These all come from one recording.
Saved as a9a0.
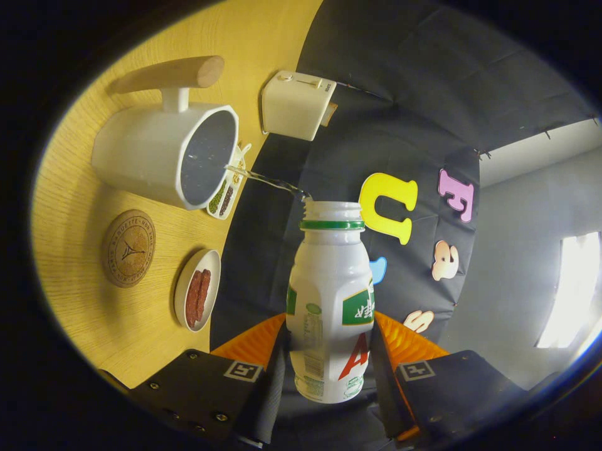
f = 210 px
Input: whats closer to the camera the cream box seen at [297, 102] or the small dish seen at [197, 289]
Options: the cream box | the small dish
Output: the small dish
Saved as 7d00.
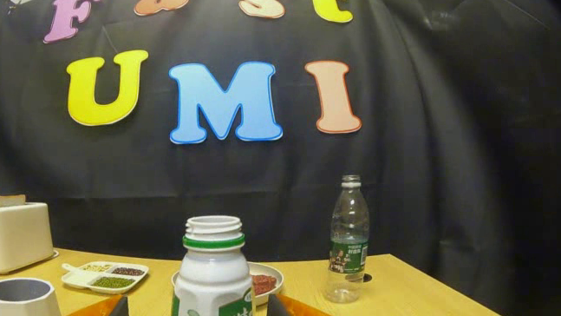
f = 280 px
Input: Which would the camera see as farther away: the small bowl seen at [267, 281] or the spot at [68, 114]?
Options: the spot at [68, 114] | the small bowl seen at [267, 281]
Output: the spot at [68, 114]
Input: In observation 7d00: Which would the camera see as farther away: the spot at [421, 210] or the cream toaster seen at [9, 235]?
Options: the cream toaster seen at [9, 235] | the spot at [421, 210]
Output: the spot at [421, 210]
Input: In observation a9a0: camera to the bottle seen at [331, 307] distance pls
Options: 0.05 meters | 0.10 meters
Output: 0.10 meters
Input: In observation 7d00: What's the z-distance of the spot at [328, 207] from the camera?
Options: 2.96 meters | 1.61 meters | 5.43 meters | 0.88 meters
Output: 0.88 meters
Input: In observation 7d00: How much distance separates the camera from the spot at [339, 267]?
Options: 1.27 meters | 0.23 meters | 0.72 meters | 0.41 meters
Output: 0.41 meters
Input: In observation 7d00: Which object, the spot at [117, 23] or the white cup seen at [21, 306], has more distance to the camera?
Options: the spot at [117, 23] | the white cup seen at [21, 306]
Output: the spot at [117, 23]
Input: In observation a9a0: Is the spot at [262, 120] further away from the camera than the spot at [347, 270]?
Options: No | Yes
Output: Yes
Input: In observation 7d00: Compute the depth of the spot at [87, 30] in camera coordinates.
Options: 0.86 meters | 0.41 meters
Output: 0.86 meters
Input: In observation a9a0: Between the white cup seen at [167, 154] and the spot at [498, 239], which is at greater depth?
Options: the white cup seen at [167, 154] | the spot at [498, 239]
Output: the spot at [498, 239]
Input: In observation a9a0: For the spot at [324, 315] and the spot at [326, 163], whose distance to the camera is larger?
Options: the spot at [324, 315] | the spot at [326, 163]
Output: the spot at [326, 163]
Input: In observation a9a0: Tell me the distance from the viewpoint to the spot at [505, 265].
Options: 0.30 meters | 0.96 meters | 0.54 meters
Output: 0.96 meters
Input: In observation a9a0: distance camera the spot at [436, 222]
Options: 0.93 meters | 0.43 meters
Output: 0.93 meters
